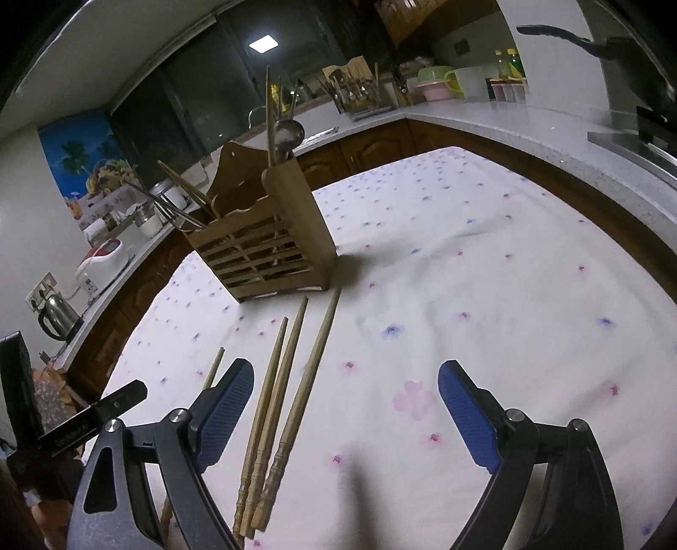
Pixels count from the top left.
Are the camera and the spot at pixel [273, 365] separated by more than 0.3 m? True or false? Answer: False.
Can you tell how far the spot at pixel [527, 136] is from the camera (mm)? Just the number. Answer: 289
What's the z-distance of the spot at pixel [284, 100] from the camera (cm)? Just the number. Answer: 138.3
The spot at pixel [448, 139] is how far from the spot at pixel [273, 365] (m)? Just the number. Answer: 0.783
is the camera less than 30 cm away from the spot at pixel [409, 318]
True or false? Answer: True.
